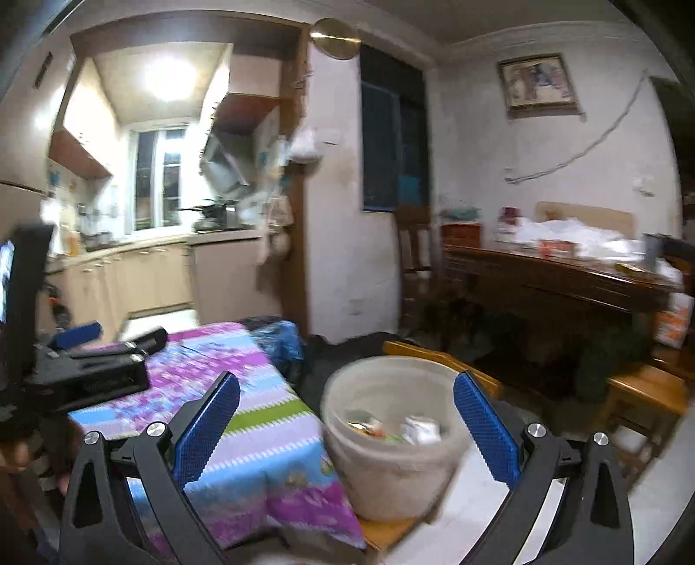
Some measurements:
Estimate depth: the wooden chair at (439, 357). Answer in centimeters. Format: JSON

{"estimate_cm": 51.7}

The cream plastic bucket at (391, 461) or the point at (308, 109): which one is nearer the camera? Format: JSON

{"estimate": "cream plastic bucket at (391, 461)"}

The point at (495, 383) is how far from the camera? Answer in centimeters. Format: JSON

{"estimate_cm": 41.1}

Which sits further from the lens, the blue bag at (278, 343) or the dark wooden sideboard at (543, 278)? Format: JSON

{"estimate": "blue bag"}

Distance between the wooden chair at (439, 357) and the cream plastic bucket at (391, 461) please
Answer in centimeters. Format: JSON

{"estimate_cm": 27.6}

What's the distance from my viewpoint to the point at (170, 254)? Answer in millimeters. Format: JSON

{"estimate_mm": 2379}

